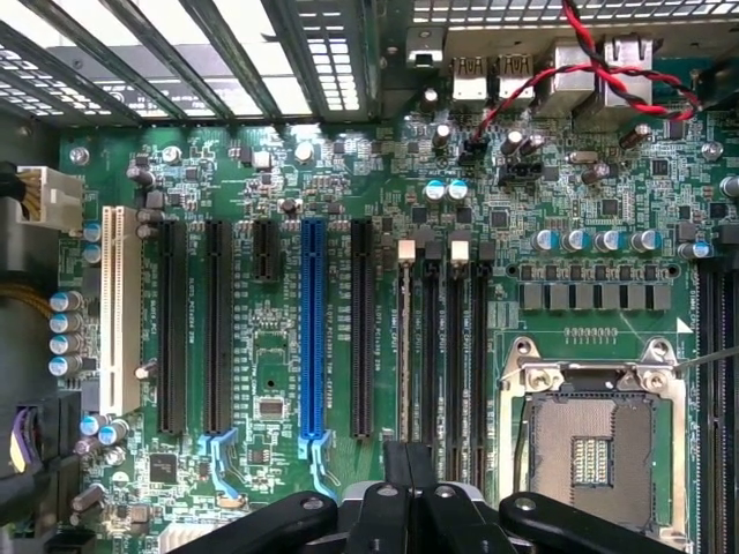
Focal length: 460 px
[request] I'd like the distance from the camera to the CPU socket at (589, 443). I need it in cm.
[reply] 18.8
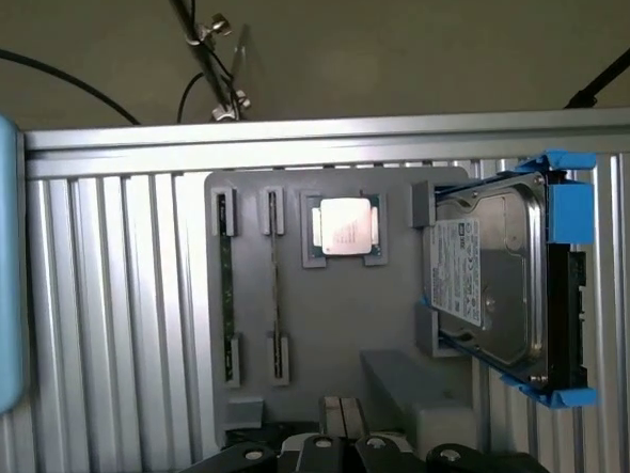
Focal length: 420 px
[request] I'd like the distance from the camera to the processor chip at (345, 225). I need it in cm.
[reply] 31.7
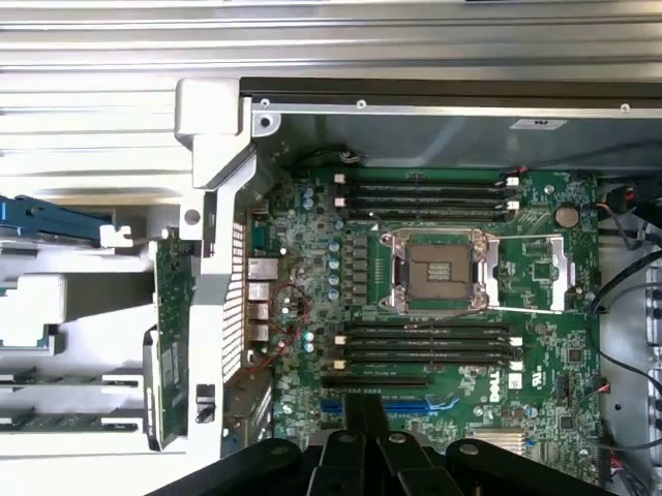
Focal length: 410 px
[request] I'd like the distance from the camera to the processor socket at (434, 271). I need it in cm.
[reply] 35.6
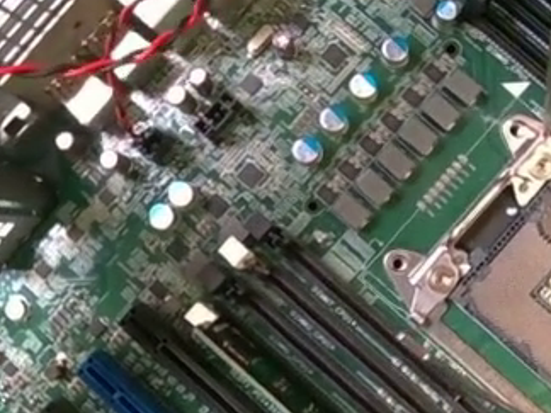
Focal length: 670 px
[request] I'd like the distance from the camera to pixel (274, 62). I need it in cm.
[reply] 21.8
